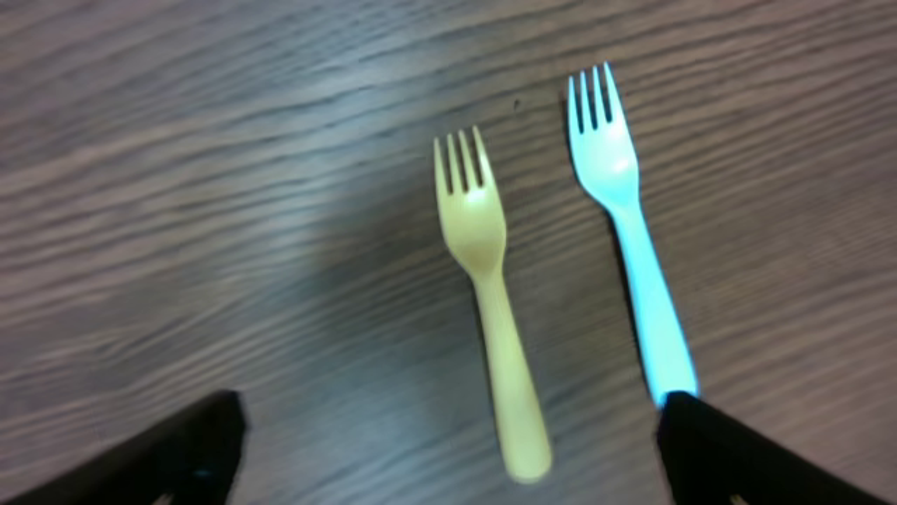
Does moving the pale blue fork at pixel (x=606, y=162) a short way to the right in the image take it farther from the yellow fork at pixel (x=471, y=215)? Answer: yes
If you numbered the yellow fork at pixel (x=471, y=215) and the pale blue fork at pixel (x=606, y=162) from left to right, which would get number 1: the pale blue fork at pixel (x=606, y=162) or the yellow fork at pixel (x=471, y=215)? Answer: the yellow fork
